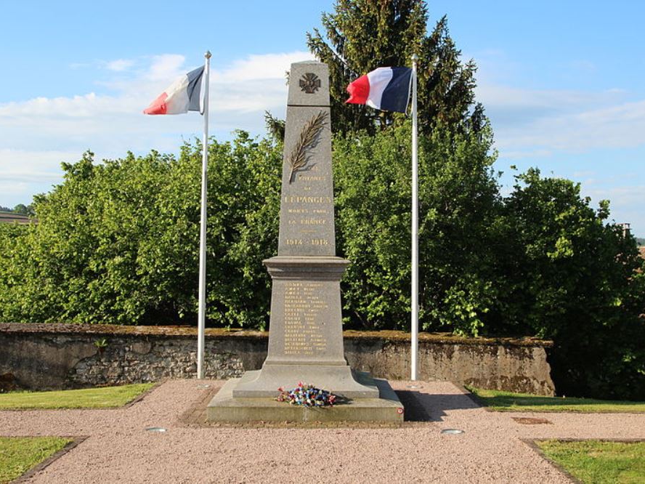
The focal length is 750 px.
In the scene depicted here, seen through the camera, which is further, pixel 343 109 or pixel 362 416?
pixel 343 109

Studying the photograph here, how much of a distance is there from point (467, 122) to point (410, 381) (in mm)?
13207

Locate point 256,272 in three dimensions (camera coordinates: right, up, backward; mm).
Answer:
(-1605, -745, -17985)

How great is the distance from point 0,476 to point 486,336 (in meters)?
11.6

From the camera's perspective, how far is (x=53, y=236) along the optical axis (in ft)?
62.9

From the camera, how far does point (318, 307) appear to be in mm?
11227

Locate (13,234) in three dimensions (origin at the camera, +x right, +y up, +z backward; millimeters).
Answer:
(-10166, 251, -24418)

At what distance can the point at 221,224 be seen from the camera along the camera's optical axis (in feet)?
60.6

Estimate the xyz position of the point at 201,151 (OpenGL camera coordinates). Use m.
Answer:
(-3.36, 2.51, -20.66)

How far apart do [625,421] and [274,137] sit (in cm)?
1670

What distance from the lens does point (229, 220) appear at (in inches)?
741

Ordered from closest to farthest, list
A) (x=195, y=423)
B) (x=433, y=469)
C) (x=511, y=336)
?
(x=433, y=469)
(x=195, y=423)
(x=511, y=336)

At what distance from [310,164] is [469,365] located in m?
7.08

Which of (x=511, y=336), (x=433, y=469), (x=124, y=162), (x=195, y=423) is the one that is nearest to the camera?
(x=433, y=469)

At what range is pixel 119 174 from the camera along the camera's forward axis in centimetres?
2087

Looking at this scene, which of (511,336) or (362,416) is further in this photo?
(511,336)

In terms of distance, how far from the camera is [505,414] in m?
11.5

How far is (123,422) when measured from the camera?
10801 mm

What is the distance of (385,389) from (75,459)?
16.3ft

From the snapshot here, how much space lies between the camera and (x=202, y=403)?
12.0 m

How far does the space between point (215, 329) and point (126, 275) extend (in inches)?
116

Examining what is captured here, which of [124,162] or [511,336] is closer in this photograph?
[511,336]

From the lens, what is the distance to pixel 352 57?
25464 mm
